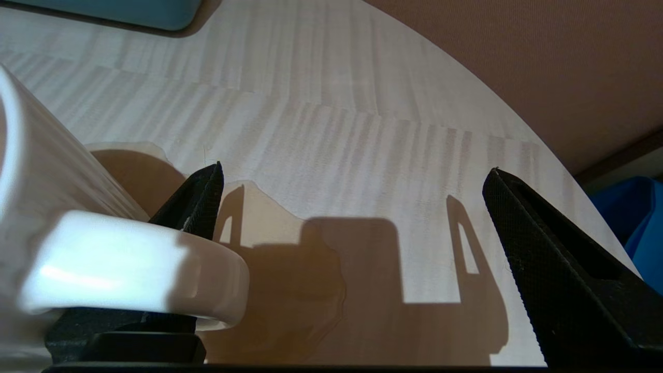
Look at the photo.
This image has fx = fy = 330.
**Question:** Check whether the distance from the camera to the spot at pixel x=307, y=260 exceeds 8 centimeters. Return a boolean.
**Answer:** True

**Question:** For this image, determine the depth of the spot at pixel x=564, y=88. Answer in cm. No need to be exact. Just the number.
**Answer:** 33

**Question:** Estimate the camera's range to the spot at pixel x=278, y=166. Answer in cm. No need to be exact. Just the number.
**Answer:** 17

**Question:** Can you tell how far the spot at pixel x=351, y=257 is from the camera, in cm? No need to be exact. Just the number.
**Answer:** 15

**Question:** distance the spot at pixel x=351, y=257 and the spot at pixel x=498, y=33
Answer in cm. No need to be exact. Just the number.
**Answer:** 26

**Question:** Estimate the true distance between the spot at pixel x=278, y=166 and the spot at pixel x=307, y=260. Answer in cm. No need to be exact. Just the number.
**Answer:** 5

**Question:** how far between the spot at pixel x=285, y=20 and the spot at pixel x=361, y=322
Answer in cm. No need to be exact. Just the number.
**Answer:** 19

